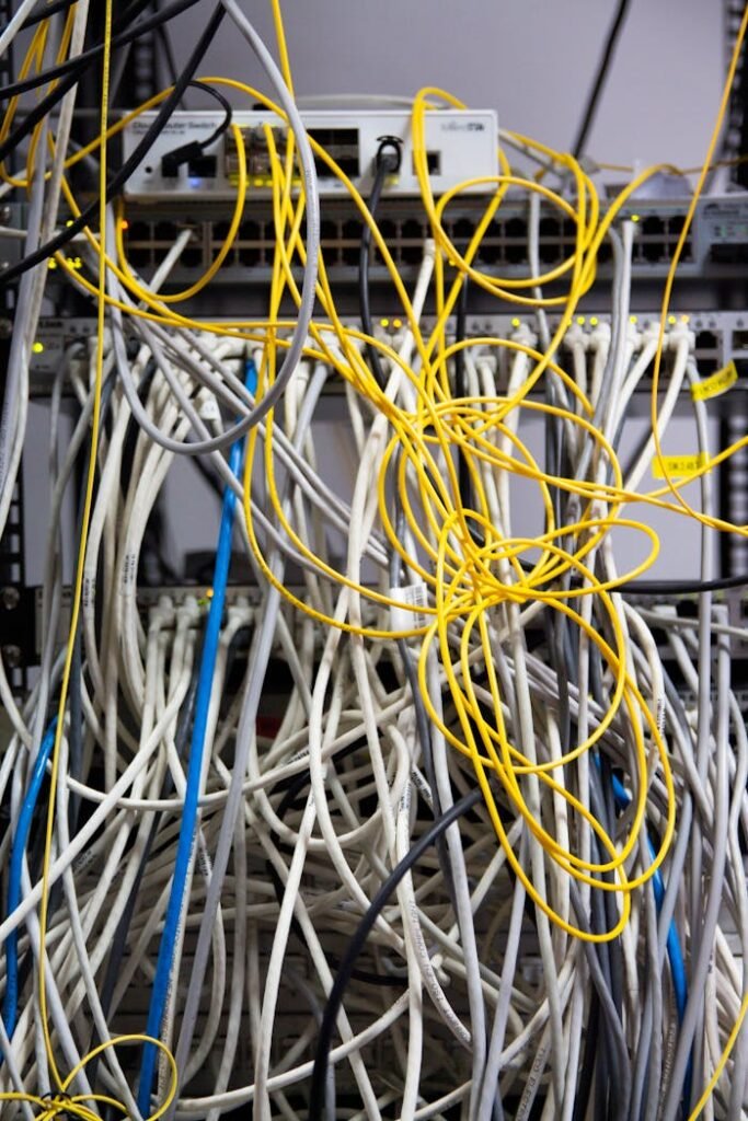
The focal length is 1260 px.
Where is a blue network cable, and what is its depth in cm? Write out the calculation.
Location: (194, 774)
Edges: (144, 1116), (250, 359)
Size in the image = sqrt((250 - 144)^2 + (1116 - 359)^2) = 764 px
True size: about 43.5 cm
Distance = focal length * true size / size in the image = 1260 * 43.5 / 764 = 71.7 cm
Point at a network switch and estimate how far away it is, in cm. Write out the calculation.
Location: (329, 134)
Edges: (127, 157), (497, 143)
Size in the image = sqrt((497 - 127)^2 + (157 - 143)^2) = 370 px
True size: about 24.2 cm
Distance = focal length * true size / size in the image = 1260 * 24.2 / 370 = 82.4 cm
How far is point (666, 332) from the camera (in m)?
0.825
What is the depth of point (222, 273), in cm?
84.1
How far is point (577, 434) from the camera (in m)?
0.792
